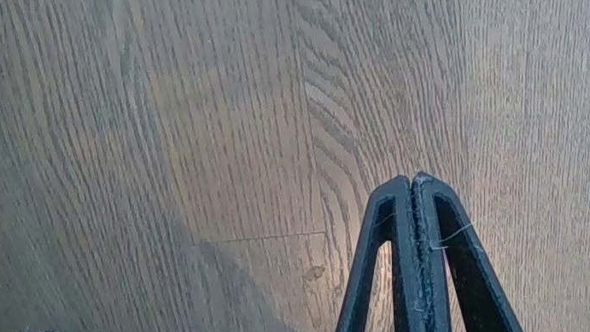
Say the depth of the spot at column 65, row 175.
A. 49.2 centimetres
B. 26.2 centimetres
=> A. 49.2 centimetres
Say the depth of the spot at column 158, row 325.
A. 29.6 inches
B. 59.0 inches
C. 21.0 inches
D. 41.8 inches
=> C. 21.0 inches
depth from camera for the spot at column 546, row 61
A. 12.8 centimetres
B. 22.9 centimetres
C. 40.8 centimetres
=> C. 40.8 centimetres
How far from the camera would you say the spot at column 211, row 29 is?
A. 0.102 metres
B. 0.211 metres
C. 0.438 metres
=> C. 0.438 metres
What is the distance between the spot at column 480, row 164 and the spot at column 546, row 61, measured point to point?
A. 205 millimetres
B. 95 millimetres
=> B. 95 millimetres
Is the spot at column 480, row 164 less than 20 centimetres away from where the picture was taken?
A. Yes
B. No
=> B. No
